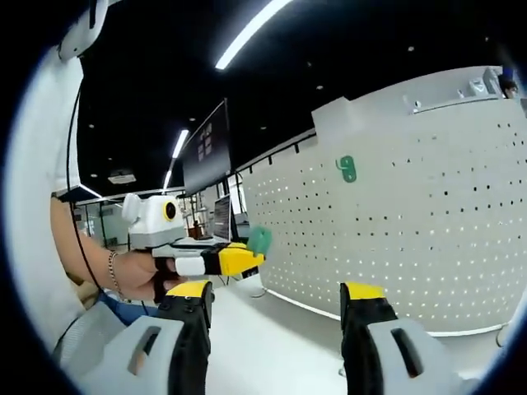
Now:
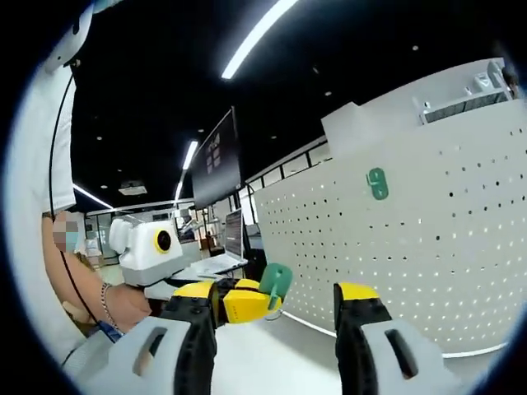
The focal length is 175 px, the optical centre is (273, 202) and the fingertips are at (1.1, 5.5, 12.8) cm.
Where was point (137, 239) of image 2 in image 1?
[148, 208]
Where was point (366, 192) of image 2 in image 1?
[337, 175]
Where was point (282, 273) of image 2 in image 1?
[263, 234]
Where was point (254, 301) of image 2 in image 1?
[243, 256]
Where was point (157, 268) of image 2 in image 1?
[163, 234]
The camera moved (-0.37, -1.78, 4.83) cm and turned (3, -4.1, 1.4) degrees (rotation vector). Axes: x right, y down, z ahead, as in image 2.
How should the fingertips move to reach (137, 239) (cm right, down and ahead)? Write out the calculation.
Same point in image 1: (148, 208)
Lens distortion: too large to triangulate
Depth by eye ≈ 13.5 cm
Right of the camera ≈ -13.9 cm
Down from the camera ≈ 3.8 cm
From the fingertips = (right, down, depth) − fingertips = (-13.9, 3.8, 13.5) − (1.1, 5.5, 12.8) = (-15.0, -1.7, 0.7) cm
Would closing now pinch that exact spot? no
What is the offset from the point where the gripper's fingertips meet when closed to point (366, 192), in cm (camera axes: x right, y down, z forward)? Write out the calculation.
Same point in image 1: (337, 175)
Lens distortion: too large to triangulate
Depth by eye ≈ 23.0 cm
Right of the camera ≈ 13.6 cm
Down from the camera ≈ -1.5 cm
From the fingertips = (right, down, depth) − fingertips = (13.6, -1.5, 23.0) − (1.1, 5.5, 12.8) = (12.5, -7.0, 10.2) cm
Would closing now pinch that exact spot? no
